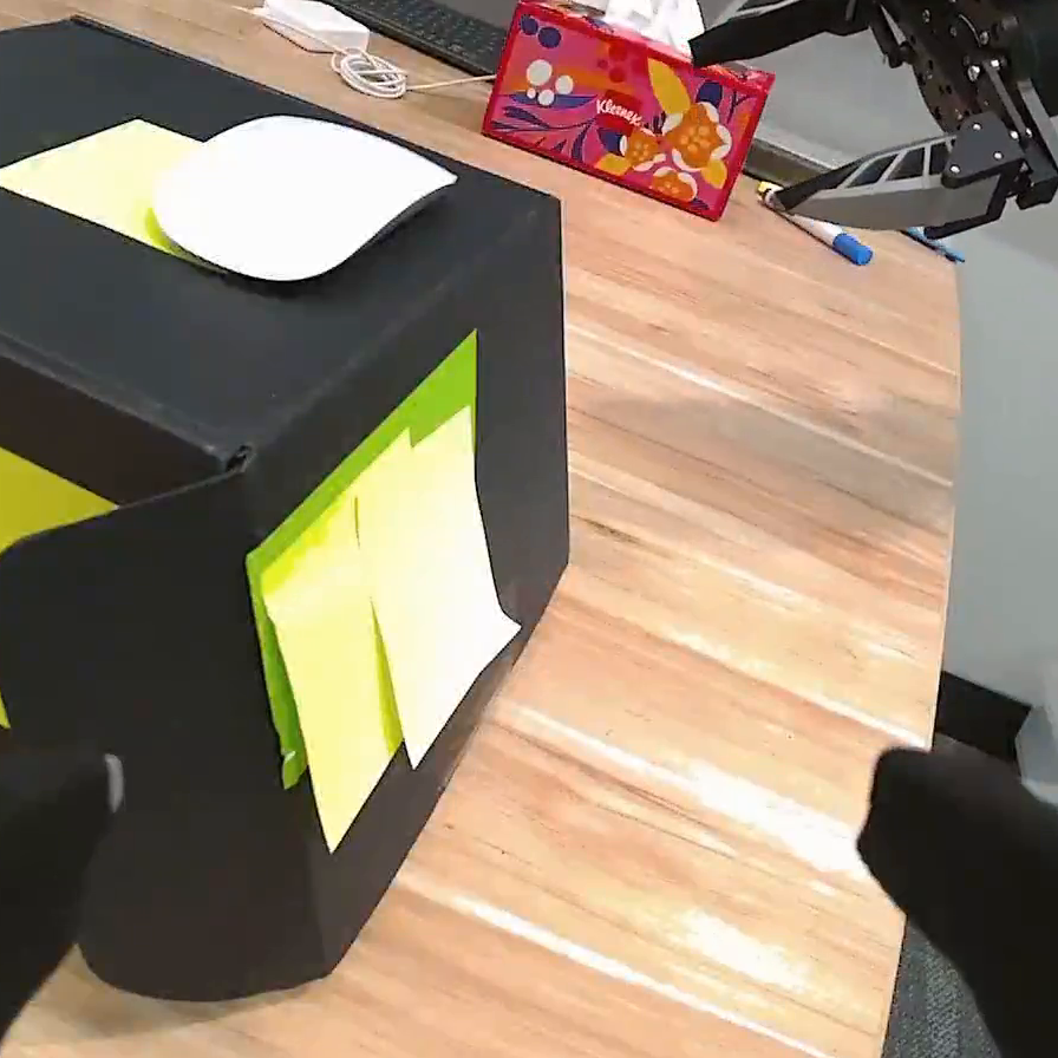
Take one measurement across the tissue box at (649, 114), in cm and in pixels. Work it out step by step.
Actual span ≈ 22.4 cm
Endpoints: (502, 64), (747, 148)
Span in the image = √((747 − 502)² + (148 − 64)²) = 259 px
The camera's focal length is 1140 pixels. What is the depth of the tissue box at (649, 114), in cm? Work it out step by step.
Distance = focal length × actual span / span in the image = 1140 × 22.4 / 259 = 98.6 cm
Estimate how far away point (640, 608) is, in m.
0.487
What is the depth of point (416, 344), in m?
0.300
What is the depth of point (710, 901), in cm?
36.4
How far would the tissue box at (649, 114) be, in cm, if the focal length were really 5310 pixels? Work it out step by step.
Distance = focal length × actual span / span in the image = 5310 × 22.4 / 259 = 459.2 cm
